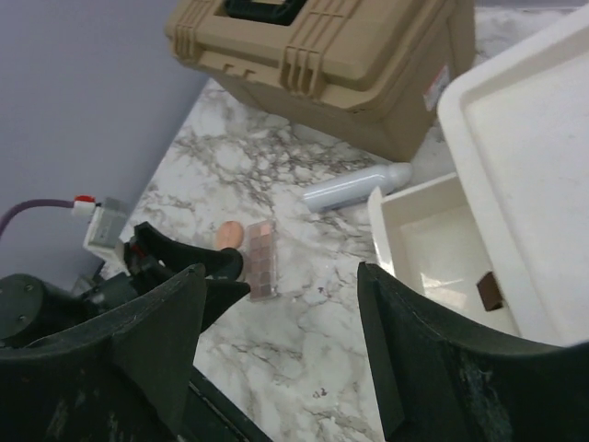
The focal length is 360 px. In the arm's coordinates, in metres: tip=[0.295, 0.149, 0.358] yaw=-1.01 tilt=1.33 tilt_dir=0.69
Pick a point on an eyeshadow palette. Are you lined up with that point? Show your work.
Eyeshadow palette: pixel (260, 276)
Where the gripper would land if lowered vertically: (432, 345)
Offset right in the picture ~ -0.246 m
Offset up in the picture ~ 0.120 m
Picture right, in the arm's axes = (cos(yaw), sin(yaw)) = (cos(-1.01), sin(-1.01)) = (0.532, -0.847)
Picture up, in the arm's axes = (-sin(yaw), cos(yaw)) = (0.847, 0.532)
Move = offset right * picture right + offset up * picture up = -0.246 * (0.532, -0.847) + 0.120 * (0.847, 0.532) = (-0.029, 0.272) m
Goal = tip + move = (0.295, 0.149) + (-0.029, 0.272) = (0.266, 0.421) m
Distance to move = sqrt((-0.029)**2 + 0.272**2) = 0.274 m
Lined up (within 0.02 m)? 0.274 >= 0.02, so no
